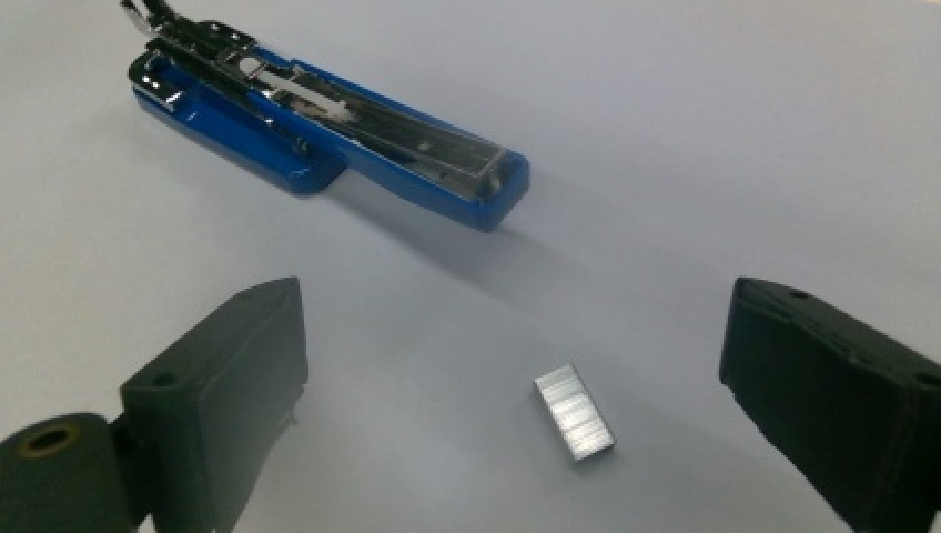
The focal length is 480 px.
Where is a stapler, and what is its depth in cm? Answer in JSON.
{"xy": [334, 127], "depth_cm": 16.6}
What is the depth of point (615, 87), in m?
0.203
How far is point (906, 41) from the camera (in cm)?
19.4
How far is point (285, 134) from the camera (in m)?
0.187
